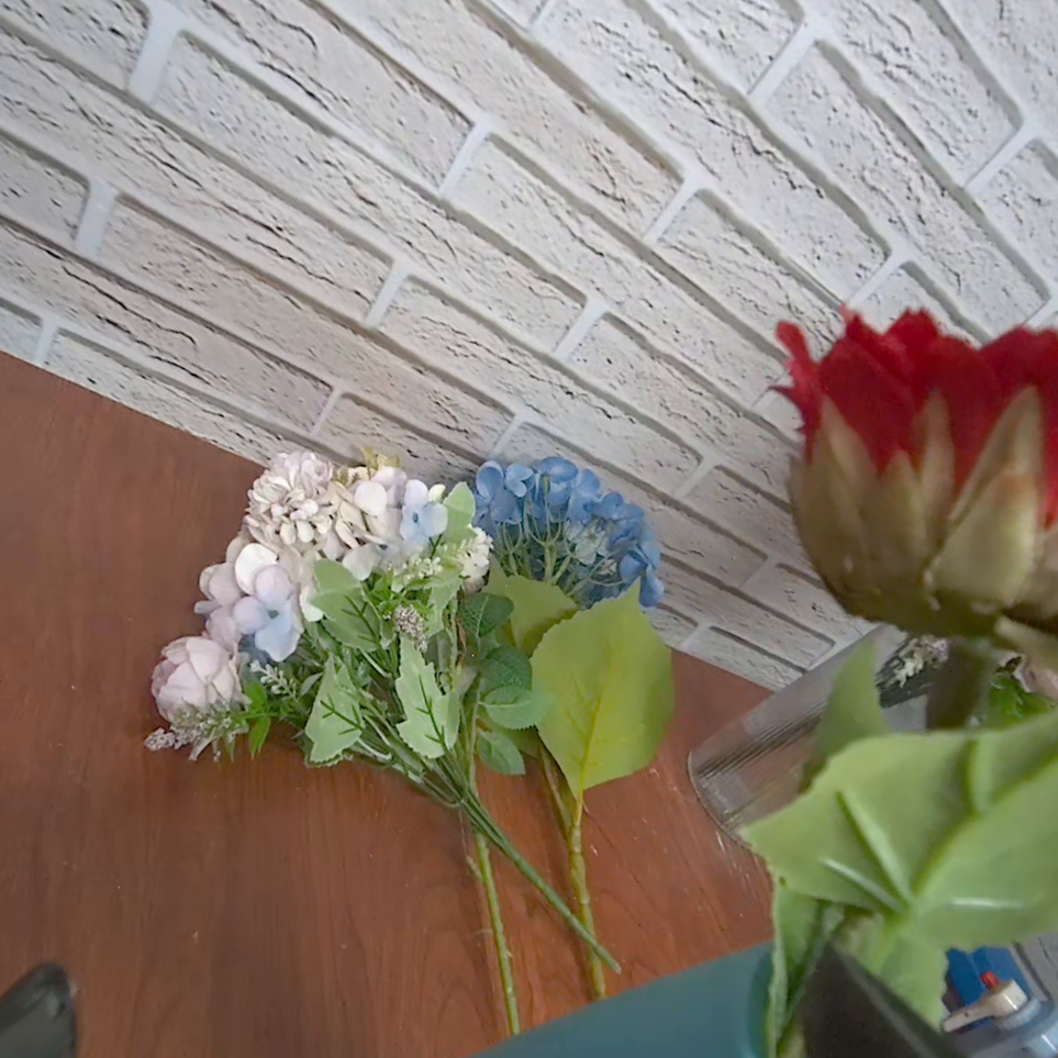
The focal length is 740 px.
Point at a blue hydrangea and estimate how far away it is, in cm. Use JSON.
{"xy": [568, 531], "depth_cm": 53.9}
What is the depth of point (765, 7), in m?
0.41
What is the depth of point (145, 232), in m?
0.45
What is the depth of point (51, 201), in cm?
43.0
